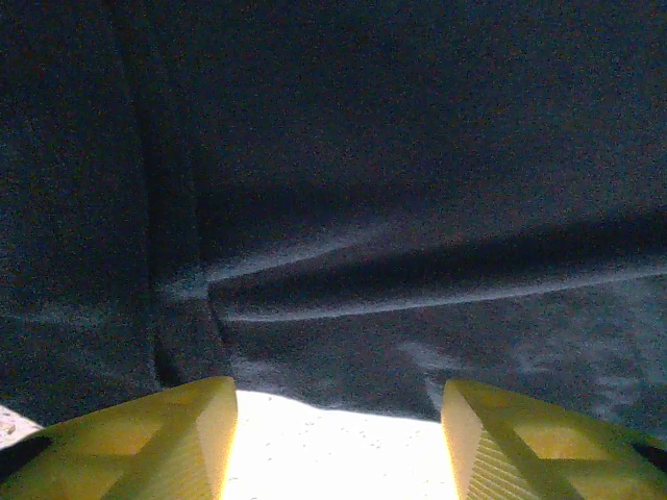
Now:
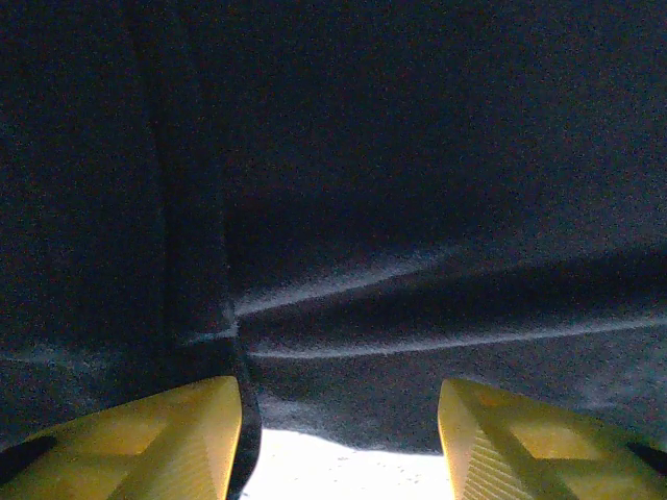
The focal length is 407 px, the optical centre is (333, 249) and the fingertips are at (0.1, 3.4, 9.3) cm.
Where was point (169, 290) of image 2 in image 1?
[153, 258]
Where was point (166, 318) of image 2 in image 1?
[150, 280]
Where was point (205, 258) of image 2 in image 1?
[181, 232]
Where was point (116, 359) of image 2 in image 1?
[110, 313]
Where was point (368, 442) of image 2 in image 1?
[335, 402]
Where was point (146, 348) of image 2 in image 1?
[135, 304]
